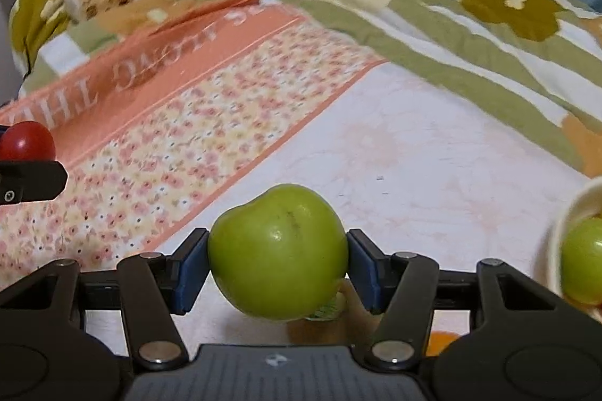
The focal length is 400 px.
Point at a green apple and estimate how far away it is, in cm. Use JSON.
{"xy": [276, 251], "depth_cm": 11.6}
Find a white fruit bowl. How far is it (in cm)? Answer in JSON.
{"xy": [592, 191], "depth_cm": 22.5}
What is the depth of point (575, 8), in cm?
85.5
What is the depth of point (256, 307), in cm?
11.9
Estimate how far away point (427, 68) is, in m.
0.671
